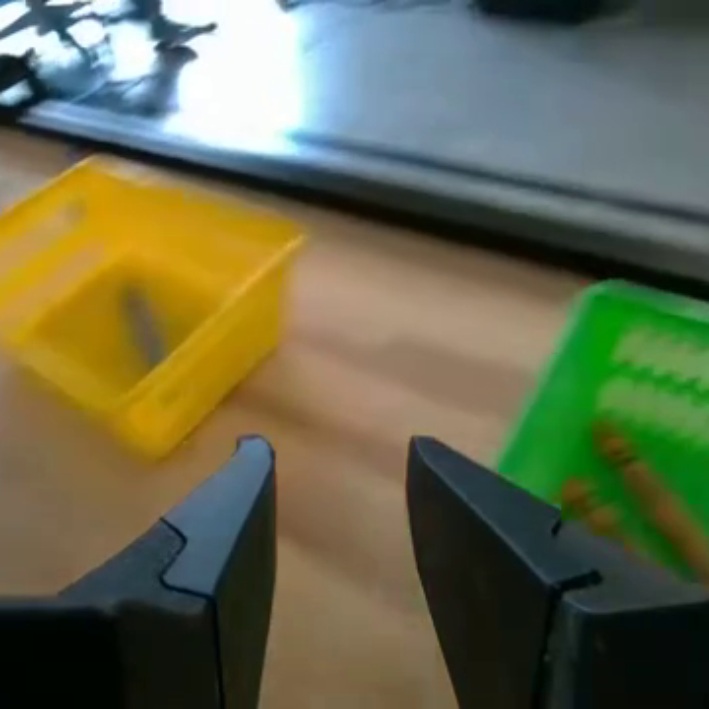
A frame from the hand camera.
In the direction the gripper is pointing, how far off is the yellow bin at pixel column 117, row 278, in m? 0.252 metres.
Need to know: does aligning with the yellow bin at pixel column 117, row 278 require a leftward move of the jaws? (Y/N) Y.
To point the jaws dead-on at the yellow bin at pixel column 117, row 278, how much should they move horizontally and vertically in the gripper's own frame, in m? Left: 0.108 metres and down: 0.030 metres.
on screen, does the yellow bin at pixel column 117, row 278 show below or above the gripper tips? Above.
